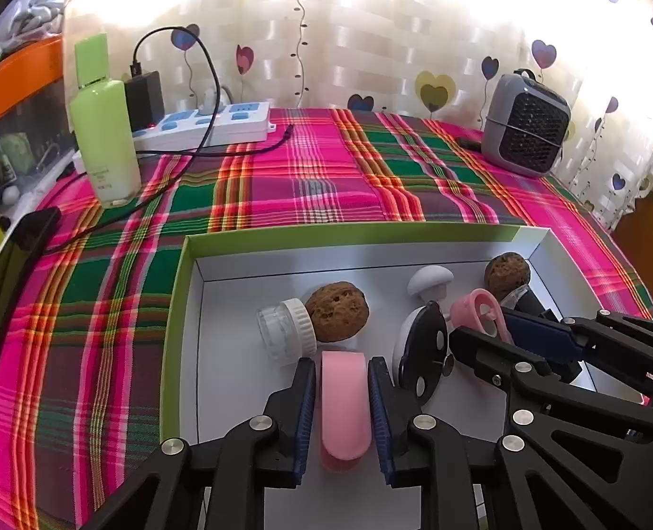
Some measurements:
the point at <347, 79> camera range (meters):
0.377
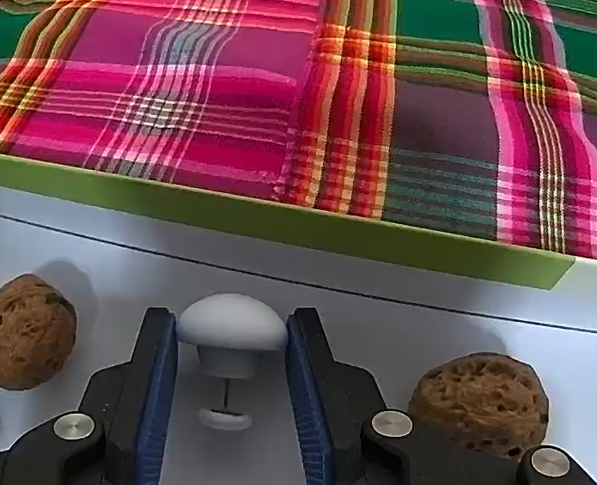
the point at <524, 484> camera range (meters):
0.071
